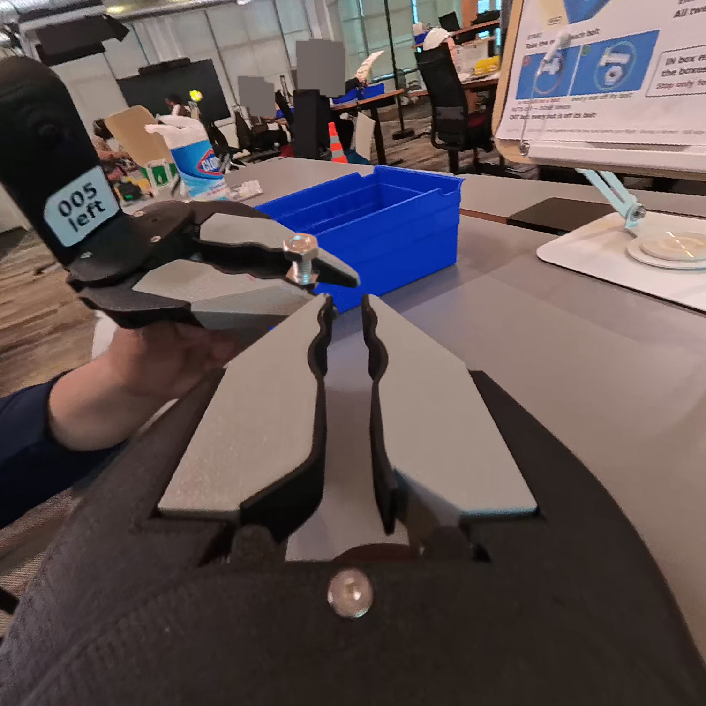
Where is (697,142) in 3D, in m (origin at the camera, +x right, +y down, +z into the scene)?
(0.234, -0.144, 0.252)

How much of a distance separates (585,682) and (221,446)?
63 millimetres

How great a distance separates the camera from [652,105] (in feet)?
0.891

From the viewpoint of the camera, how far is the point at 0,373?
2.288 metres

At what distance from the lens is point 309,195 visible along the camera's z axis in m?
0.547

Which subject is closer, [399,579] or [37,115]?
[399,579]

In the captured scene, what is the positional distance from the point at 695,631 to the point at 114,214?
35.3 cm

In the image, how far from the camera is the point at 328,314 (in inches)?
4.90

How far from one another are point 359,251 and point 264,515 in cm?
36.0

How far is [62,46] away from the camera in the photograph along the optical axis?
1.182m

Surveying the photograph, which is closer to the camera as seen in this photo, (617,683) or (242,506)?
(617,683)

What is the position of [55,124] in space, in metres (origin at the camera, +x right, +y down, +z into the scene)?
(-0.138, -0.106, 0.167)

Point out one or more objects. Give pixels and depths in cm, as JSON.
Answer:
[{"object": "white metal stand", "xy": [678, 268], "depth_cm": 35.7}, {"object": "blue plastic bin", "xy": [390, 219], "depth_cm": 39.3}, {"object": "wooden board", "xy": [512, 38], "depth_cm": 36.6}]

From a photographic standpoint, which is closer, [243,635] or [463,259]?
[243,635]

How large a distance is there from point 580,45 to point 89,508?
1.464 feet

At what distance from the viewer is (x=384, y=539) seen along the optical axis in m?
0.224

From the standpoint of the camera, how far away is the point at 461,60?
9.475 ft

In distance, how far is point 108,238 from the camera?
21.0 cm
